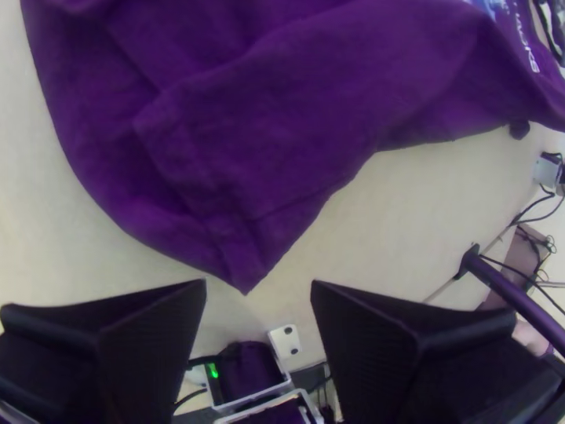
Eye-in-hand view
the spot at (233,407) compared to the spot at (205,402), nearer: The spot at (233,407)
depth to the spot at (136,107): 115 mm
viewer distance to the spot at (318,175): 147 mm
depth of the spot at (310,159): 143 mm
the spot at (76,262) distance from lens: 136 mm
